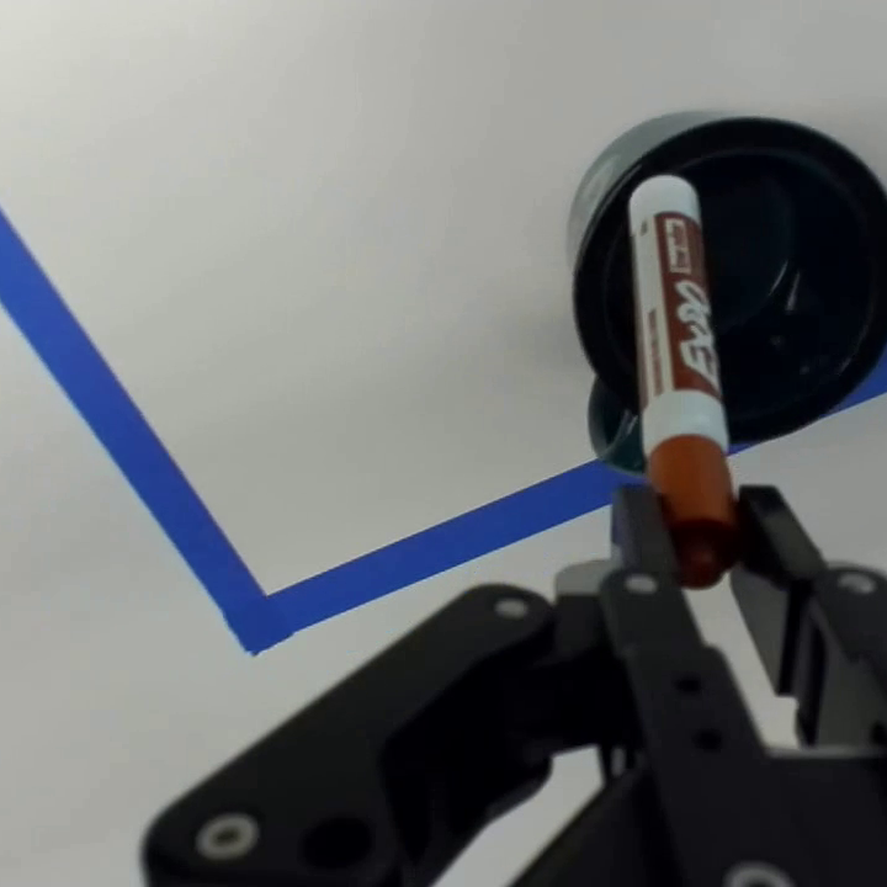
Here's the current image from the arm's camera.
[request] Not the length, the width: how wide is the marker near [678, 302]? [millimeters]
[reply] 18
